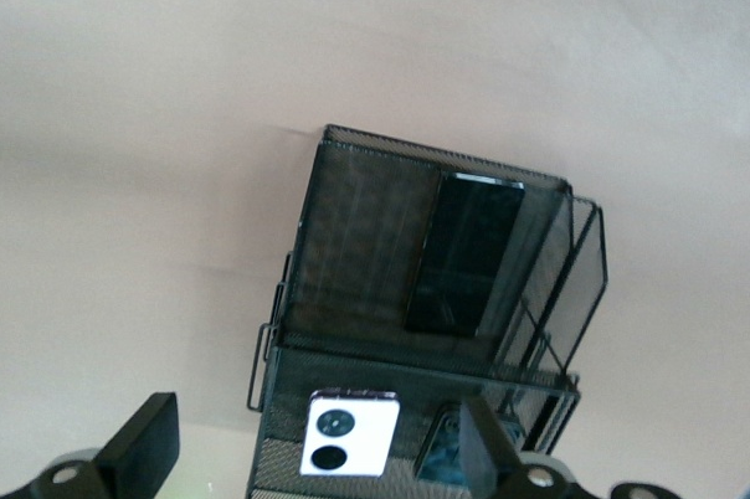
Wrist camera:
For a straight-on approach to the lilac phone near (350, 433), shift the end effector 0.9 cm right and 13.2 cm down.
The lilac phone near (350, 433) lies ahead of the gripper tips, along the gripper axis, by 21.7 cm.
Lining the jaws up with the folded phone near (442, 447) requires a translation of 9.0 cm right and 15.9 cm down.
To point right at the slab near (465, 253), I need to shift 12.0 cm right and 0.4 cm up.
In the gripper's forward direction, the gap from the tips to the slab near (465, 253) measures 30.4 cm.
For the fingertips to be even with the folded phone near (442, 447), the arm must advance 24.2 cm.
